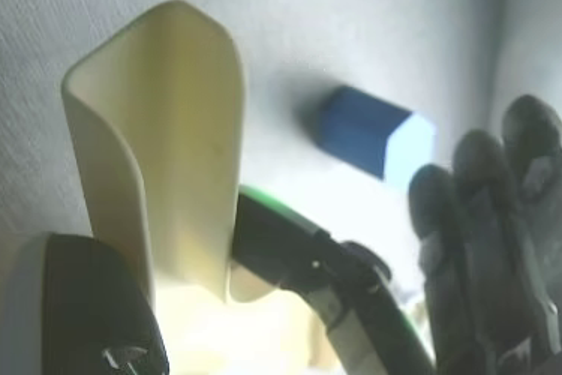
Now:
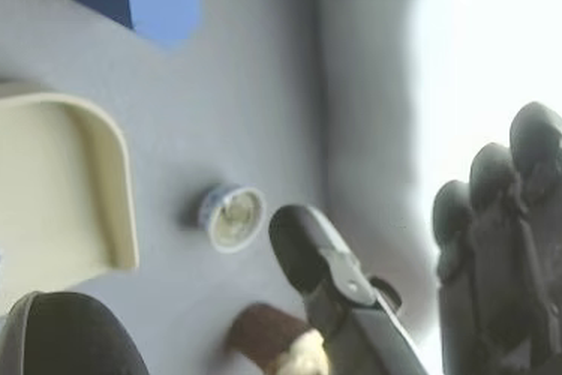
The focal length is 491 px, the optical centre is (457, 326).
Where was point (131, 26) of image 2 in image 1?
[381, 177]
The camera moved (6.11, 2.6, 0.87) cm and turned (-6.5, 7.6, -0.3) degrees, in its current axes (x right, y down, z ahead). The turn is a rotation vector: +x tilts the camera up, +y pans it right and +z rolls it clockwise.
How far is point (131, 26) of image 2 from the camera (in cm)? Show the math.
Same point in image 1: (381, 177)
Lens distortion: small
Without the rotation = (381, 177) rotated by (6.5, -7.6, 0.3) degrees = (309, 107)
Disparity in x = 309 - 131 = 178 px
Pixels from centre = 309 - 457 = -148 px
Depth = (focal length * move right - pixels from centre * move ahead) / disparity = (491 * 6.11 - (-148) * 0.87) / 178 = (3000.01 - (-128.76)) / 178 = 3128.77 / 178 = 17.6 cm
